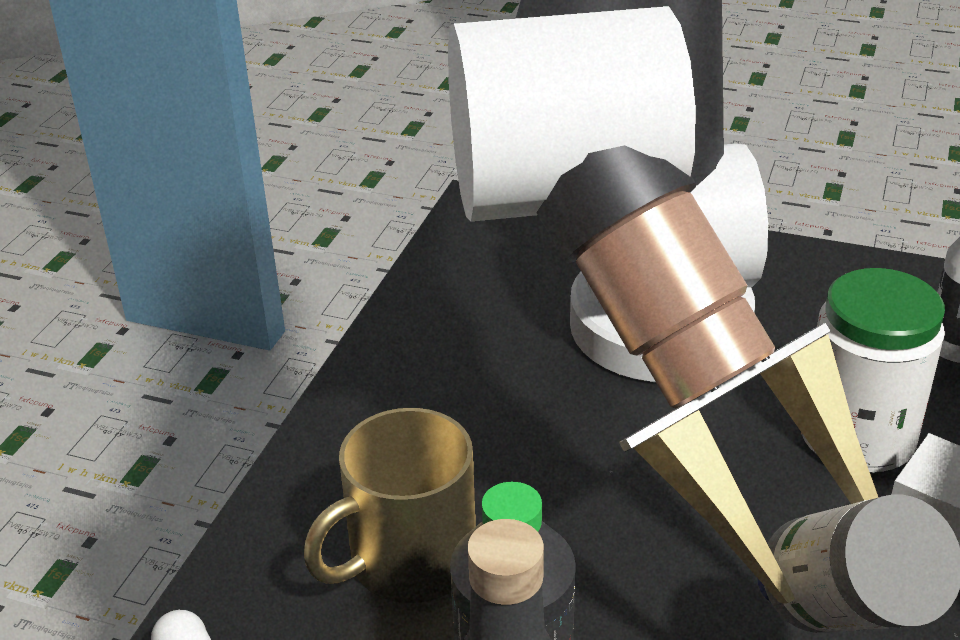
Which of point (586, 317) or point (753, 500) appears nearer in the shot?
point (753, 500)

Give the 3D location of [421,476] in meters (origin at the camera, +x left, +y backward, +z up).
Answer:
(0.038, -0.821, -0.101)

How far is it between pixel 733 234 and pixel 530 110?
29.4cm

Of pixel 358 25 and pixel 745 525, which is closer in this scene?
pixel 745 525

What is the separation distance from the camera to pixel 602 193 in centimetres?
64.8

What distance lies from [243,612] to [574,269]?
0.421 meters

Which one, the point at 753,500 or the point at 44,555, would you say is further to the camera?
the point at 44,555

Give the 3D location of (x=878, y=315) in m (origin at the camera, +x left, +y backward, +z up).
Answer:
(-0.250, -0.800, 0.003)

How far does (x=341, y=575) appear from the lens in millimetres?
765

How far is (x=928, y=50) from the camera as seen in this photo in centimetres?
318.9

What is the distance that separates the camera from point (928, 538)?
606 millimetres

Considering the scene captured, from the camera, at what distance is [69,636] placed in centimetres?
178.3

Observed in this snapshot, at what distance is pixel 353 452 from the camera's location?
0.779 meters

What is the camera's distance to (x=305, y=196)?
2706 millimetres

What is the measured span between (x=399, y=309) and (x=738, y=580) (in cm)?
36.5

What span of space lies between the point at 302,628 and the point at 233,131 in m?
1.369

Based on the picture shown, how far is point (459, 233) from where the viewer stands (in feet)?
3.632
